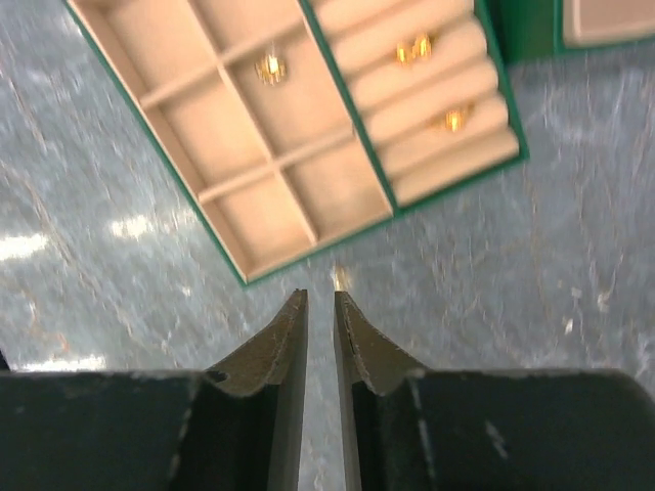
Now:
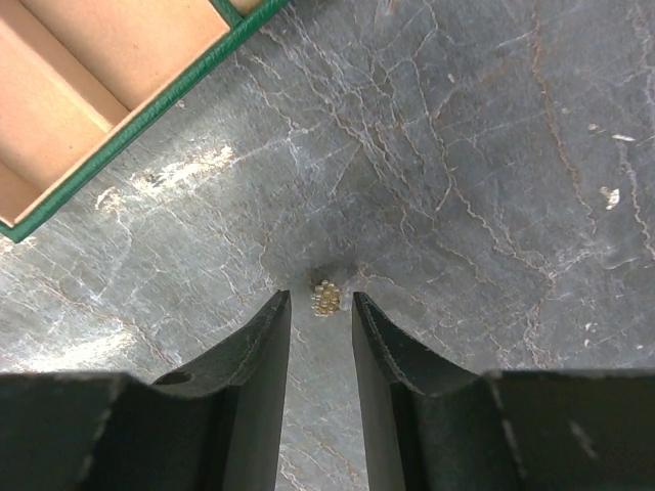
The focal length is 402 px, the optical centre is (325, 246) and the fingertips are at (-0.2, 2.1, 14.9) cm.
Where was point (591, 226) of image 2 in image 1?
[554, 340]
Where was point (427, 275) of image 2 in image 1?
[452, 352]
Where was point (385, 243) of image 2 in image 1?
[431, 327]
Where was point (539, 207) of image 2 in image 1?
[525, 323]
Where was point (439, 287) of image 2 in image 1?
[457, 361]
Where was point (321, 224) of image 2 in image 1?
[397, 309]
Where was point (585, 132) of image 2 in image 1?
[555, 286]
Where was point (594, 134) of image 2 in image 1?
[560, 288]
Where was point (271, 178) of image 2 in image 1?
[376, 278]
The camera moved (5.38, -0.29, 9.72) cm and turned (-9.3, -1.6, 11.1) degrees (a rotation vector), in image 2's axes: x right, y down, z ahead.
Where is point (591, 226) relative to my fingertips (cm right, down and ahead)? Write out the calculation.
In image 1: (554, 340)
Lens distortion: small, but the shift is too small to rely on once the turn is undone
Depth ≈ 15.4 cm
Right of the camera = (x - centre x) * depth / focal length = (591 - 325) * 15.4 / 402 = 10.2 cm
Down from the camera = (y - centre y) * depth / focal length = (226 - 246) * 15.4 / 402 = -0.8 cm
From the fingertips = (right, down, depth) - fingertips = (10.2, -0.8, 15.4) - (-0.2, 2.1, 14.9) = (10.4, -2.9, 0.5) cm
Between the fingers? no
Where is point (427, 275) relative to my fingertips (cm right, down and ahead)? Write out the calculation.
In image 1: (452, 352)
Lens distortion: small
Without the rotation = (452, 352) rotated by (9.3, 1.6, -11.1) degrees = (473, 259)
Disparity in x = 473 - 427 = 46 px
Pixels from centre = 473 - 325 = 148 px
Depth = (focal length * move right - pixels from centre * move ahead) / disparity = (402 * 5.38 - 148 * 9.72) / 46 = (2162.76 - 1438.56) / 46 = 724.2 / 46 = 15.7 cm
Right of the camera = (x - centre x) * depth / focal length = (427 - 325) * 15.7 / 402 = 4.0 cm
Down from the camera = (y - centre y) * depth / focal length = (275 - 246) * 15.7 / 402 = 1.1 cm
From the fingertips = (right, down, depth) - fingertips = (4.0, 1.1, 15.7) - (-0.2, 2.1, 14.9) = (4.2, -1.0, 0.8) cm
Between the fingers? maybe
